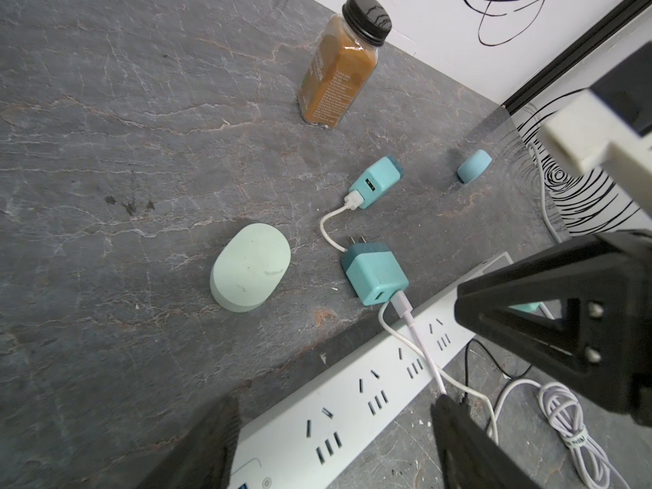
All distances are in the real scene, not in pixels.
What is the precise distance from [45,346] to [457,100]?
648 mm

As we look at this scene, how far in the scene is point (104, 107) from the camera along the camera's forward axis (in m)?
0.198

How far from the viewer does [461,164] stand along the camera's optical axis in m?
0.406

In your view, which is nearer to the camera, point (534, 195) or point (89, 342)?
point (89, 342)

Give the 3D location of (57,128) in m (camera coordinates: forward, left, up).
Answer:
(0.178, 0.169, 0.069)

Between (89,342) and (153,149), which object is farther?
(153,149)

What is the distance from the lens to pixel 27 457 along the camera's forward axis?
0.122m

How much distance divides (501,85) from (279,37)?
603 millimetres

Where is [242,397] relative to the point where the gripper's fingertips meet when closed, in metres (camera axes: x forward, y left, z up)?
(0.074, 0.054, -0.037)

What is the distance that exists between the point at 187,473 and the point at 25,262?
0.155 metres

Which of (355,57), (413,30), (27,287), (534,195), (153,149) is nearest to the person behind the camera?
(27,287)

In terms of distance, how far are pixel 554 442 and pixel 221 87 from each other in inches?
19.30

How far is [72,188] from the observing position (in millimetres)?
169

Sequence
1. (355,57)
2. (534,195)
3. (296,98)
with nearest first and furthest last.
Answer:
1. (355,57)
2. (296,98)
3. (534,195)

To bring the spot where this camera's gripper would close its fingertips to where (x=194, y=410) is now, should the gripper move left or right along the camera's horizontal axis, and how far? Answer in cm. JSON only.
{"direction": "left", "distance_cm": 7.7}

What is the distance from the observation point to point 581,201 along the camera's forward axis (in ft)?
1.957

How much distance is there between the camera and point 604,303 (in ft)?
0.392

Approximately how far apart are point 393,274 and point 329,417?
11.3 cm

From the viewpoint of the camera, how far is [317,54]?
0.260 metres

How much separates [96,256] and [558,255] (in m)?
0.264

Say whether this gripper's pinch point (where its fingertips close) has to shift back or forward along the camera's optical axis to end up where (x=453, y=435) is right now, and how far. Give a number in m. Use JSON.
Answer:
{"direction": "back", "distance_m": 0.019}

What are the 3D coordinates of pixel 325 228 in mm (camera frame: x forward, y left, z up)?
(252, 0, 14)

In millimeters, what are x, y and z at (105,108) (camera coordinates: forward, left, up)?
(197, 155, 89)

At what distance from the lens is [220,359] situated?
0.561ft

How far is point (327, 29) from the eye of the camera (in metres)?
0.245

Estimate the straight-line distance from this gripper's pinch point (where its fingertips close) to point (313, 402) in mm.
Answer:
72
